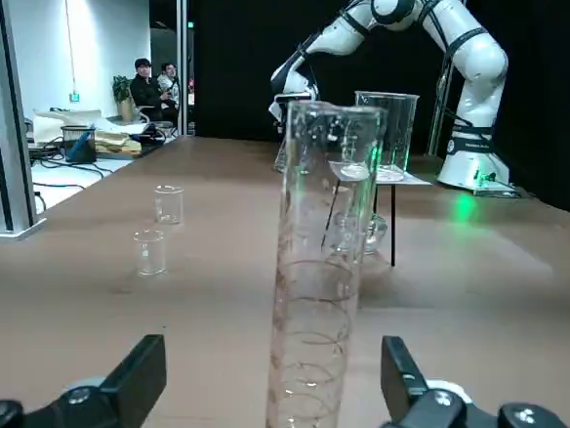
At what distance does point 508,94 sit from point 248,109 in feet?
3.331

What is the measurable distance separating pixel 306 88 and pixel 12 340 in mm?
1078

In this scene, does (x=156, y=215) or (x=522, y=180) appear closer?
(x=156, y=215)

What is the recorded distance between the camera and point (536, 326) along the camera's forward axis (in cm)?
43.5

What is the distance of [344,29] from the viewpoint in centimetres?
113.8

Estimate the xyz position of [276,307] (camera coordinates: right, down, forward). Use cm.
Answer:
(-0.3, 3.4, 13.6)

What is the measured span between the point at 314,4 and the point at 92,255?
140.5 centimetres

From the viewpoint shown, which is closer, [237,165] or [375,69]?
[237,165]

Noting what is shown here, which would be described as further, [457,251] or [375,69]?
[375,69]

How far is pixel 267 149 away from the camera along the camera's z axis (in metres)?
1.545

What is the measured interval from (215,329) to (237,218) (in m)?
0.353

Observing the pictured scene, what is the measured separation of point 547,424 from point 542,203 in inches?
44.70

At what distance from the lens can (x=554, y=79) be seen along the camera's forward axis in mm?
1018

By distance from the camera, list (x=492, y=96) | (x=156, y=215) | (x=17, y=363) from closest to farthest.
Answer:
(x=17, y=363) → (x=156, y=215) → (x=492, y=96)

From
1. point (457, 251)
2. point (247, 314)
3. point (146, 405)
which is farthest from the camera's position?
point (457, 251)

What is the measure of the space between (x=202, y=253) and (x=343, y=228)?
469 millimetres

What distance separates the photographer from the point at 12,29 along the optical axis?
0.503 meters

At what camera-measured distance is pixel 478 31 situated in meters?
0.982

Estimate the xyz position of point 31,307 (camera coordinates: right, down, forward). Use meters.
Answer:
(-0.270, 0.100, 0.407)

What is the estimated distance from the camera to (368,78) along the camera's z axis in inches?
65.03

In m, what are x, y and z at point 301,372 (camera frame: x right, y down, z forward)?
(0.006, 0.059, 0.139)

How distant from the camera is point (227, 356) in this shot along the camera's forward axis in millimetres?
355

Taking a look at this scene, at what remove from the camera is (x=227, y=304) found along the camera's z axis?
439 mm
